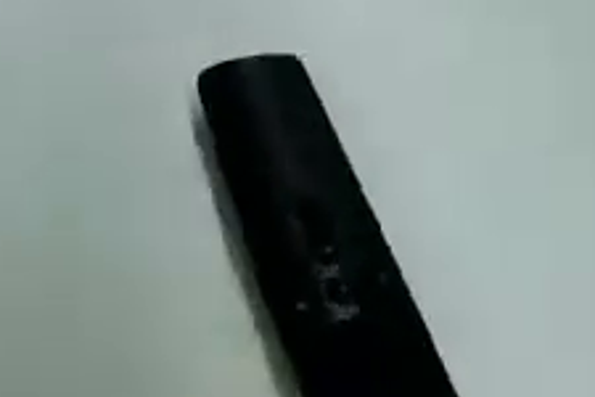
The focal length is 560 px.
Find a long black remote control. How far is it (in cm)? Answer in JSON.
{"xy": [376, 393], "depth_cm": 12.0}
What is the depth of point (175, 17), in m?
0.204
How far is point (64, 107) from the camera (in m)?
0.182
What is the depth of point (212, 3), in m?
0.208
